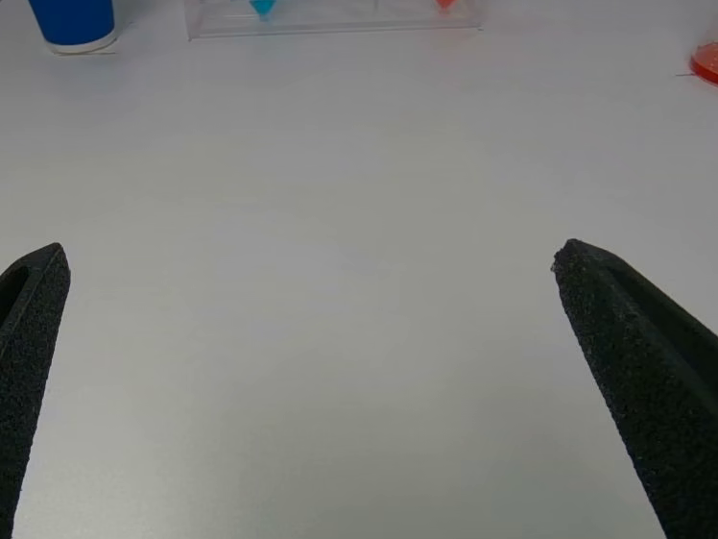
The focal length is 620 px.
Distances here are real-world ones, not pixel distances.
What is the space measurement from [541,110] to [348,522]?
1.005ft

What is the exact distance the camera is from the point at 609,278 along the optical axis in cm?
11.1

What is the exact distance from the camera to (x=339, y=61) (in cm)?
46.8

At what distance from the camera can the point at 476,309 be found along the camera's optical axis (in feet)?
0.958

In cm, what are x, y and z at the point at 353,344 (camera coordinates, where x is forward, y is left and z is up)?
(27.3, 0.3, -3.3)

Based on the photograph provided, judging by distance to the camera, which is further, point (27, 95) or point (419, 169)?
point (27, 95)

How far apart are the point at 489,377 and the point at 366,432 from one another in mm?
58

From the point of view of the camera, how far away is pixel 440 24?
517mm

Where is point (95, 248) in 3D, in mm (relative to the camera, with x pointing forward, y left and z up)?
(309, 138, 11)

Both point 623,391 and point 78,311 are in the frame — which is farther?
point 78,311

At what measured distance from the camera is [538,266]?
31.5 centimetres

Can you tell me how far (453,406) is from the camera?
253 millimetres

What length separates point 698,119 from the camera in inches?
16.52

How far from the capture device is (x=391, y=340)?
0.276 meters

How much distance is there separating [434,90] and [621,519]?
0.302 m

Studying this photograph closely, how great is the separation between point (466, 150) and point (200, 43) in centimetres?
24.4

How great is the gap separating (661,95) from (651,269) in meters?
0.179

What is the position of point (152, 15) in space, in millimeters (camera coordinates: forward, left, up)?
(530, 183, 225)

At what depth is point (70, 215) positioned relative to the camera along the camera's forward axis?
327 mm

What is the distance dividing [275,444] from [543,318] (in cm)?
13.4

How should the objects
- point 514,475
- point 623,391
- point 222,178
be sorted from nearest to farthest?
point 623,391 → point 514,475 → point 222,178

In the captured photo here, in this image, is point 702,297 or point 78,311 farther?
point 702,297

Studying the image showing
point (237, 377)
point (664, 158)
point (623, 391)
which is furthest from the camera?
point (664, 158)
